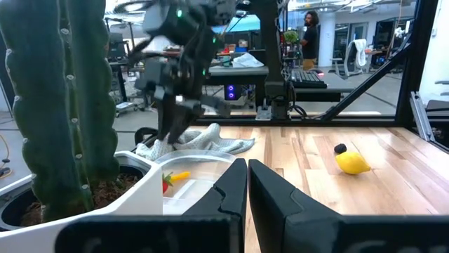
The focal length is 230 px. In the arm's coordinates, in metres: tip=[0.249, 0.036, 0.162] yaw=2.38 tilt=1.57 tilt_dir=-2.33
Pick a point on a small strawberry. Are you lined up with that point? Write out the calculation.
Small strawberry: at (169, 183)
Spot straight below the gripper: below the image
Offset right in the image ≈ -0.140 m
Offset up in the image ≈ 0.302 m
Image right, in the arm's axes = (cos(yaw), sin(yaw)) = (cos(2.38), sin(2.38)) = (-0.724, 0.690)
Image up, in the arm's axes = (-sin(yaw), cos(yaw)) = (-0.690, -0.724)
Move = offset right * image right + offset up * image up = -0.140 * (-0.724, 0.690) + 0.302 * (-0.690, -0.724) = (-0.107, -0.315) m
New position = tip + move = (0.249, 0.036) + (-0.107, -0.315) = (0.142, -0.279) m
Length of the move = sqrt((-0.107)^2 + (-0.315)^2) = 0.333 m
Lined up (within 0.02 m)? 0.333 >= 0.02, so no
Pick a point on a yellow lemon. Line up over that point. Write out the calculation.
Yellow lemon: at (353, 164)
Spot straight below the gripper: below the image
Offset right in the image ≈ 0.240 m
Offset up in the image ≈ 0.318 m
Image right, in the arm's axes = (cos(yaw), sin(yaw)) = (cos(2.38), sin(2.38)) = (-0.724, 0.690)
Image up, in the arm's axes = (-sin(yaw), cos(yaw)) = (-0.690, -0.724)
Move = offset right * image right + offset up * image up = 0.240 * (-0.724, 0.690) + 0.318 * (-0.690, -0.724) = (-0.393, -0.065) m
New position = tip + move = (0.249, 0.036) + (-0.393, -0.065) = (-0.144, -0.029) m
Length of the move = sqrt((-0.393)^2 + (-0.065)^2) = 0.398 m
Lined up to begin with (within 0.02 m)? 0.398 >= 0.02, so no
